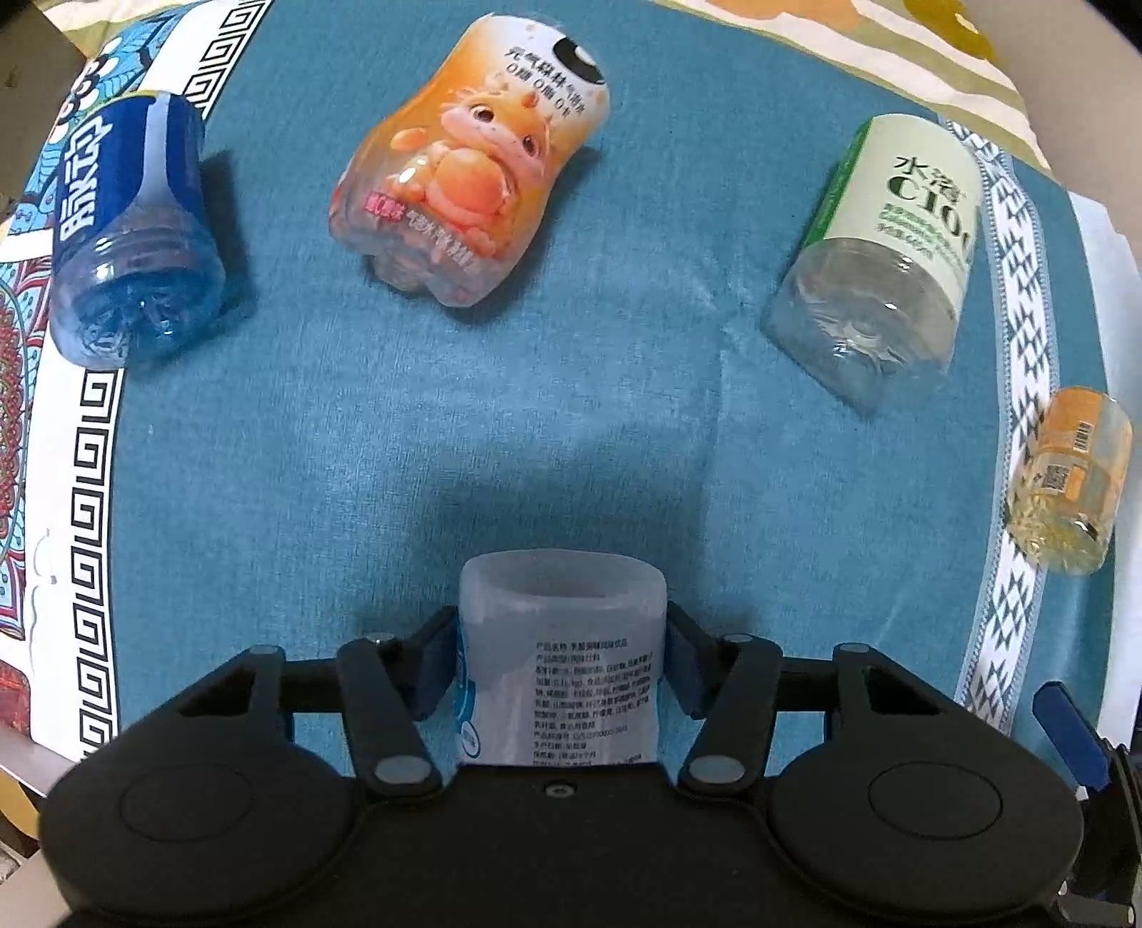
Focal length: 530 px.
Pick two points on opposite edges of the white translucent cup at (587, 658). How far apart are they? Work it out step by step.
True size ~ 4.9 cm
Endpoints: (461, 656), (663, 660)
Size in pixels = sqrt((663 - 461)**2 + (660 - 656)**2) = 202 px
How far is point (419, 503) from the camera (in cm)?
17.4
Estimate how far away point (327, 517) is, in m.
0.17
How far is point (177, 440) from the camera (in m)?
0.16
